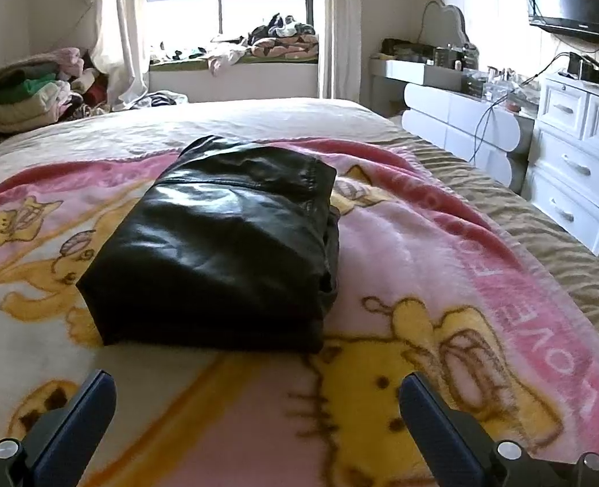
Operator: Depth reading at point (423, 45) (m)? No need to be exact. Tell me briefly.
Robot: Maybe 2.5 metres.
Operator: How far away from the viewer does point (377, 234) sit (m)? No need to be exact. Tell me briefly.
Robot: Point (377, 234) sits about 0.4 metres away.
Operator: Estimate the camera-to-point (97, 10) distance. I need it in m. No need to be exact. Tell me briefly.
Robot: About 1.9 metres from the camera.
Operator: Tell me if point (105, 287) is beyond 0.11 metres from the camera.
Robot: Yep
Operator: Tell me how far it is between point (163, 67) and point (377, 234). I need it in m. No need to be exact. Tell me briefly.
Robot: Estimated: 2.8 metres.
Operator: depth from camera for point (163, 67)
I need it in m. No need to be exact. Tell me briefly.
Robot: It's roughly 2.5 metres from the lens.
